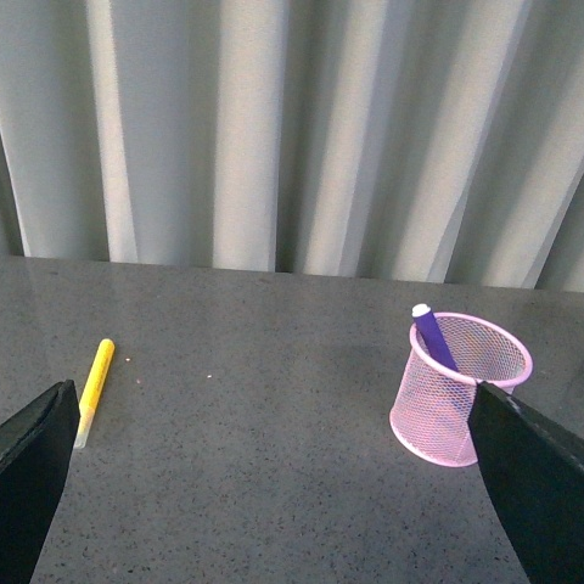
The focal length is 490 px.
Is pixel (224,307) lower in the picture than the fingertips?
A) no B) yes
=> A
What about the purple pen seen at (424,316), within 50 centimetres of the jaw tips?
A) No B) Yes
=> B
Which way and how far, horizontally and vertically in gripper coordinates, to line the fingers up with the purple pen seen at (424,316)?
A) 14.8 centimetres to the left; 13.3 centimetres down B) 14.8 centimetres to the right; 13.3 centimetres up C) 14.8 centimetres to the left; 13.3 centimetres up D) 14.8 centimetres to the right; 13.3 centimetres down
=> D
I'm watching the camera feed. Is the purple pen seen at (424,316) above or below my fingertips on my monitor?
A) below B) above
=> B
